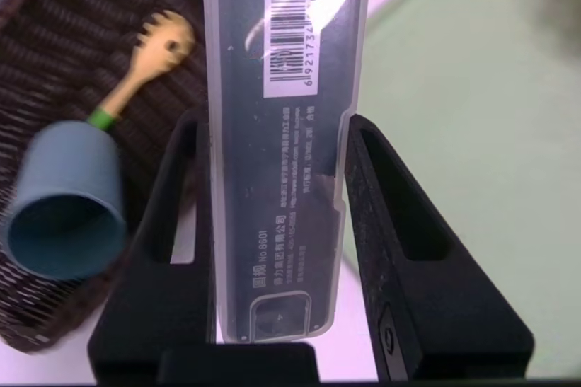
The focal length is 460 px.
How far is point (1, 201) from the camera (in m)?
0.374
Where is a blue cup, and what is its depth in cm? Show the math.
Position in the image: (62, 230)
Edges: (47, 277), (99, 129)
Size in pixels = √((99 − 47)² + (277 − 129)²) = 157 px
Real size ≈ 11.1 cm
Depth = focal length × real size / size in pixels = 460 × 11.1 / 157 = 32.5 cm
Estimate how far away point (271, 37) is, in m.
0.121
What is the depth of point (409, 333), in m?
0.079
